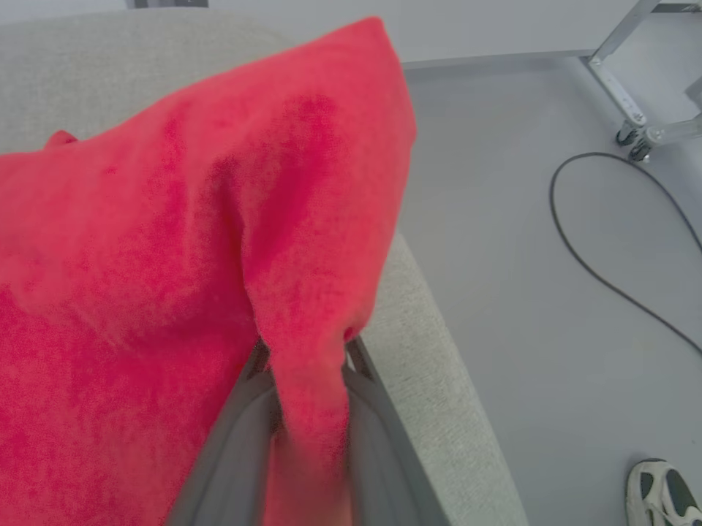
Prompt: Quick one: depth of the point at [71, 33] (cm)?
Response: 23.0

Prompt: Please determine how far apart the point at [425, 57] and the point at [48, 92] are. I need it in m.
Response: 0.628

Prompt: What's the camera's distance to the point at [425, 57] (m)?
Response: 0.668

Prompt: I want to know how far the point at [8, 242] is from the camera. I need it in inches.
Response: 5.0

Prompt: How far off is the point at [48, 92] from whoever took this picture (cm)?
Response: 20.0

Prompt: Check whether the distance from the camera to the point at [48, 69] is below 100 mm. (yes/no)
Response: No.

